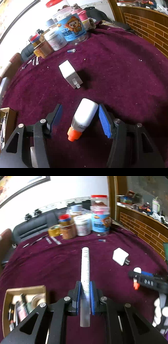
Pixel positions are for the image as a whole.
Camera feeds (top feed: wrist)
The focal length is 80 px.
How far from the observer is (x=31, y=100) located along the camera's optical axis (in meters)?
0.210

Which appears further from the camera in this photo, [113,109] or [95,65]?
[95,65]

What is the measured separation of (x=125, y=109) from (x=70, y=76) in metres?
0.107

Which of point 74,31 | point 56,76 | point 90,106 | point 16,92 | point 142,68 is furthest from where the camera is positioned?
point 16,92

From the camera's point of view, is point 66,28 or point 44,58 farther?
point 44,58

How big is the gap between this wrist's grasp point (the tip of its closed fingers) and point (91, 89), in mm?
42

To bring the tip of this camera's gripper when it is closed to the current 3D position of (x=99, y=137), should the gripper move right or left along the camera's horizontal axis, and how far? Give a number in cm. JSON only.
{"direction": "right", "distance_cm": 2.9}

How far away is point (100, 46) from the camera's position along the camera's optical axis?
22.5 cm

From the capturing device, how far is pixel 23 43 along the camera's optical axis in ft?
3.843

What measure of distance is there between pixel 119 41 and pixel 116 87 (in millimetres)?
148

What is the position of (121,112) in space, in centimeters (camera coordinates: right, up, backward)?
(5.8, -4.2, -10.6)

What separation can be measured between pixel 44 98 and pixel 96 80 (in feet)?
0.463

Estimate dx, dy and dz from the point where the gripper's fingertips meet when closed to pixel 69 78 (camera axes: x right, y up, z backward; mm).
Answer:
(-21, 47, -12)

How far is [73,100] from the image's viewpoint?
0.498 feet

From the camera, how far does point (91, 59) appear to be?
0.666 feet

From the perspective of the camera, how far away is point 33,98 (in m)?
0.209

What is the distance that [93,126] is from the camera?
0.110 m

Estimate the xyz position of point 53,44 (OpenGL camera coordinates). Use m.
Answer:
(-0.138, 0.185, -0.319)

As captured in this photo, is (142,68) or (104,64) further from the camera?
(104,64)

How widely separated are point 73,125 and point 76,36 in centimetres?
29.5

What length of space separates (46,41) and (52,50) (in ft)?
0.200

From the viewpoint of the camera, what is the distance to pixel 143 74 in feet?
0.399

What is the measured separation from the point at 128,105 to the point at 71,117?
99 millimetres

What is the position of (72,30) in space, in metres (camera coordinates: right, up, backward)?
(-0.040, 0.198, -0.247)

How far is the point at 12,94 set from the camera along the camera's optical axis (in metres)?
0.315

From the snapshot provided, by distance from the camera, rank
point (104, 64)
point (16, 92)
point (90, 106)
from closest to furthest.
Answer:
point (90, 106), point (104, 64), point (16, 92)

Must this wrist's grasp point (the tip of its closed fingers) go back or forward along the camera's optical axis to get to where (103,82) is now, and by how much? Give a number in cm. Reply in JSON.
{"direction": "forward", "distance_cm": 2.2}
